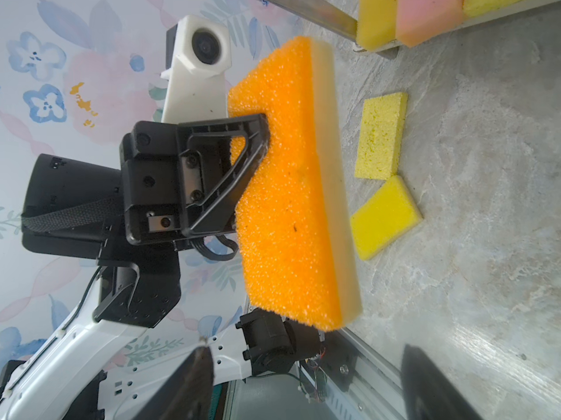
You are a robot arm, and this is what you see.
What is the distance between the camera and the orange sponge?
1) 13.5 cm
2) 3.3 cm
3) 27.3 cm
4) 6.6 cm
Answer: 1
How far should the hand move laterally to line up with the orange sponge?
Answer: 0.6 cm to the left
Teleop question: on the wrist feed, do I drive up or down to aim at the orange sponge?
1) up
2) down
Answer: 1
